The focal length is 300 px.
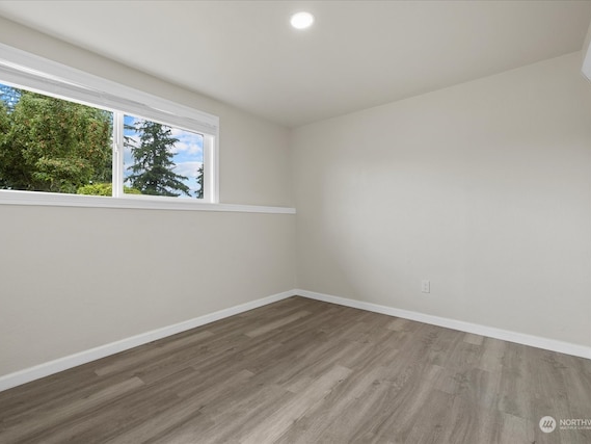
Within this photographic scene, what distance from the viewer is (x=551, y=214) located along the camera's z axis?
2423 millimetres

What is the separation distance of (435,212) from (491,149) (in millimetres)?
712

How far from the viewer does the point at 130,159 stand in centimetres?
257

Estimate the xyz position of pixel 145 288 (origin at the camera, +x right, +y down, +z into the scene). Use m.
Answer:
(-1.27, 0.56, 2.53)

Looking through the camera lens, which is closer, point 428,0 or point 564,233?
point 428,0

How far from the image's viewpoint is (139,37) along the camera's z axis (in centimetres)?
208

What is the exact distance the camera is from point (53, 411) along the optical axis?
1.62 m

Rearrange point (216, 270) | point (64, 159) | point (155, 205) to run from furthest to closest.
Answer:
1. point (216, 270)
2. point (155, 205)
3. point (64, 159)

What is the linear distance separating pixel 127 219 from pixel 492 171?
3.12m

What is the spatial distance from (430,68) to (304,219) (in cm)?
219

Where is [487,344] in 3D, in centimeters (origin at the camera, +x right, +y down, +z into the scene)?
(158, 101, 253)

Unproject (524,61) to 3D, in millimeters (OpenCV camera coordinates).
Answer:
(1823, -1278, 2465)

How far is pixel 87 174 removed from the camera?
2.30 metres

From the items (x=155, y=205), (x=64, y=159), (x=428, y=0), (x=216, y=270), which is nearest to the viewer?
(x=428, y=0)

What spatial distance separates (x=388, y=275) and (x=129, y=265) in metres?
2.52

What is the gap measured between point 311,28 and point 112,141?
177 centimetres

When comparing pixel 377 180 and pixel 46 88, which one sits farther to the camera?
pixel 377 180

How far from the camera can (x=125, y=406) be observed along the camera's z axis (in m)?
1.67

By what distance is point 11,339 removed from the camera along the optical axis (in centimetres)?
184

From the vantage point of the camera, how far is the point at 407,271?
3167mm

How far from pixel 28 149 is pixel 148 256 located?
110cm

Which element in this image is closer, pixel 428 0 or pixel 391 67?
pixel 428 0

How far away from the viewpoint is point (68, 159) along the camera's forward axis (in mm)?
2200
